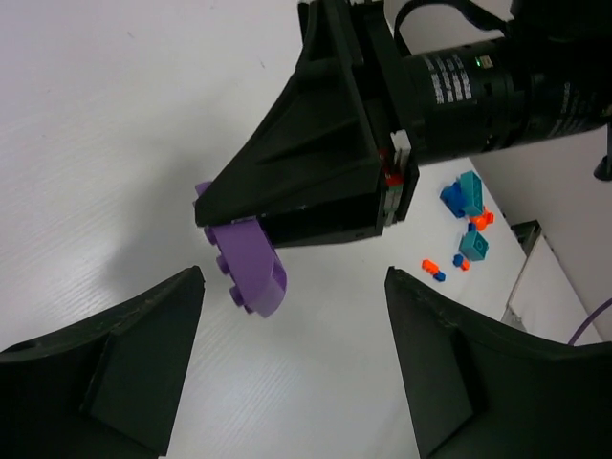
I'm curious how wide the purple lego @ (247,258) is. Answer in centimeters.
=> Just about 2.1 centimeters.
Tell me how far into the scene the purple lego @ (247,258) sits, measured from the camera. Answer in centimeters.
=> 15.8 centimeters.
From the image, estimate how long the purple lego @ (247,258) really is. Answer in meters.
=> I'd say 0.045 meters.
